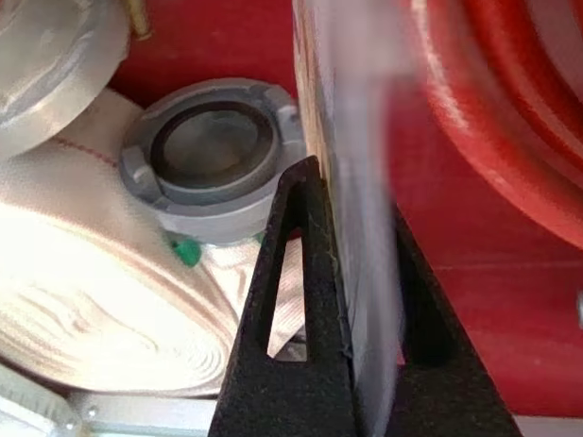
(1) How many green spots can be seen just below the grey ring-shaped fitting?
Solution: There are two green spots, one of them mostly hidden.
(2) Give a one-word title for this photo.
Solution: Equipment
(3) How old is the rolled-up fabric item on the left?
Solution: I can't tell its age from the photo.
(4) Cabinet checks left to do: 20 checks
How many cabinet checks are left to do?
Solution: There are 20 checks left to do.
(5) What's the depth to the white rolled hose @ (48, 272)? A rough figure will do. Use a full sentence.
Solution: Judging by eye, the white rolled hose @ (48, 272) is 344 mm from the camera.
